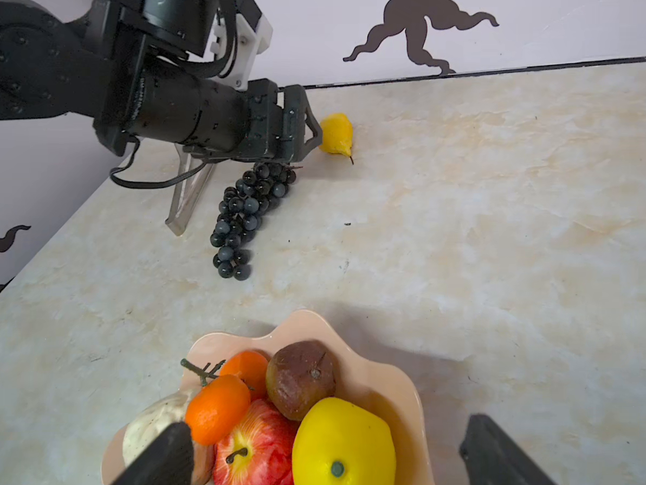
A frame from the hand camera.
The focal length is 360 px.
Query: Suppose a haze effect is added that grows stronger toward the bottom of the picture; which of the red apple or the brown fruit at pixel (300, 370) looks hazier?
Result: The red apple.
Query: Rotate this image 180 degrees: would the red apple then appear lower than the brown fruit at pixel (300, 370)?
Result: No.
